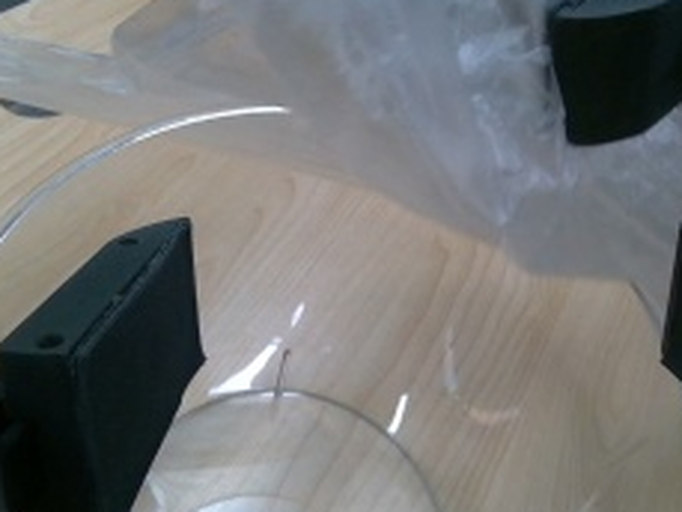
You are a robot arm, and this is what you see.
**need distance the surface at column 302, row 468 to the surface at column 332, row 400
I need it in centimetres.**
That's roughly 4 cm.

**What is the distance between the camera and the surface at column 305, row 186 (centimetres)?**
It's roughly 40 cm from the lens.

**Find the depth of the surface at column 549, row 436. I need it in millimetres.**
That's 317 mm.

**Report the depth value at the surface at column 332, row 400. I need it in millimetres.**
The depth is 309 mm.

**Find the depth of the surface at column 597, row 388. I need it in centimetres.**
The camera is 34 cm from the surface at column 597, row 388.

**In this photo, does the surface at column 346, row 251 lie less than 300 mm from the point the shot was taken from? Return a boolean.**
False

